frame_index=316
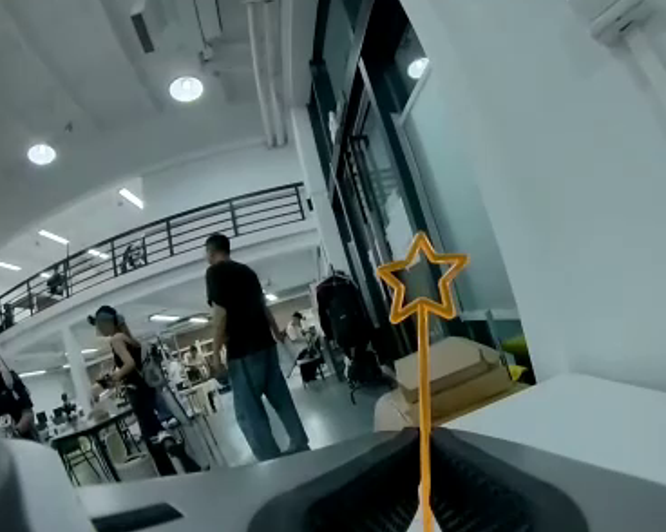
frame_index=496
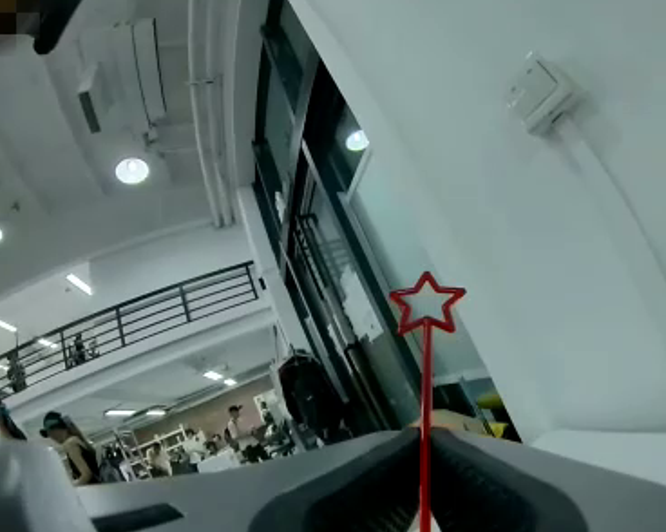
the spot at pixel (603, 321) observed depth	25 cm
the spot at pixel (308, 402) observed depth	259 cm
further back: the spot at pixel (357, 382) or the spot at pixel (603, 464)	The spot at pixel (357, 382)
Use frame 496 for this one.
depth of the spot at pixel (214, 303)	464 cm
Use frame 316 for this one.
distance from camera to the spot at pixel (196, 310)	493 cm
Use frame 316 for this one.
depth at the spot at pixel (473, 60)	43 cm
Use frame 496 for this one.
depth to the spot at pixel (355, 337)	223 cm
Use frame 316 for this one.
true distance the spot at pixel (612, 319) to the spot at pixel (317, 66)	443 cm
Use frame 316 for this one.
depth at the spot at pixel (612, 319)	24 cm
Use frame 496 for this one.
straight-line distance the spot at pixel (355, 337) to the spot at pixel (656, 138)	222 cm
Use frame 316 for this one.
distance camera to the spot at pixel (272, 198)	496 cm
